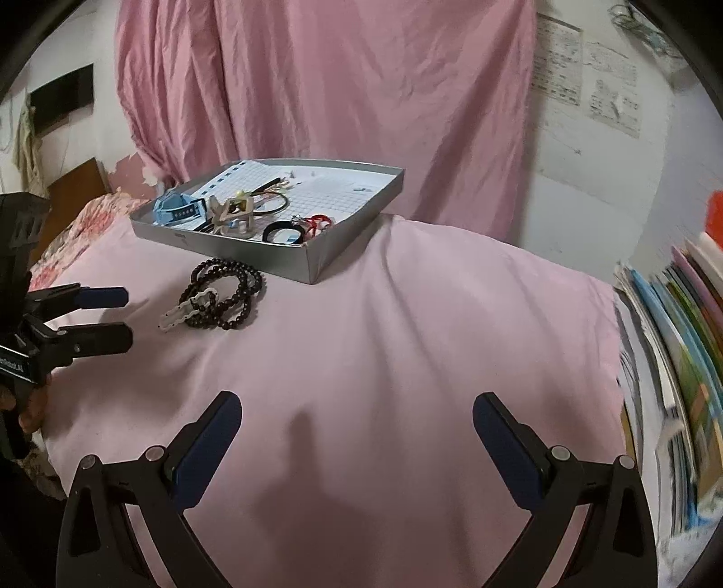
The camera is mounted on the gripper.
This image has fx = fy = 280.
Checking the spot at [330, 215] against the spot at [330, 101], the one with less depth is the spot at [330, 215].
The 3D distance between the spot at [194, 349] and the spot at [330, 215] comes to 20.8 cm.
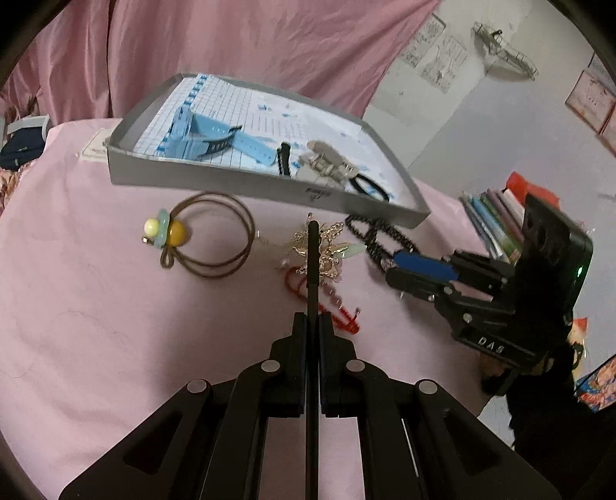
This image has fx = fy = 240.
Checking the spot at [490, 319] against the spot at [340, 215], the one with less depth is the spot at [490, 319].
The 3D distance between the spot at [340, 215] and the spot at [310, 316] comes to 14.1 cm.
